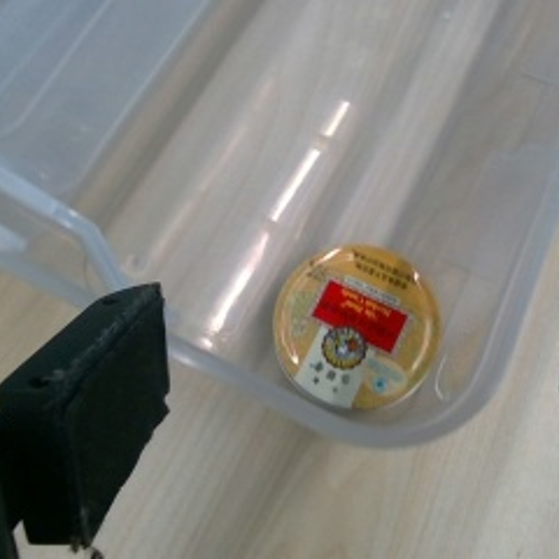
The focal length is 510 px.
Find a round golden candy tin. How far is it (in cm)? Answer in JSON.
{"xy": [357, 322], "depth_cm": 20.8}
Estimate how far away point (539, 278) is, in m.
0.24
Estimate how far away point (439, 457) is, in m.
0.22
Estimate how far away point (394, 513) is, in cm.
21.0
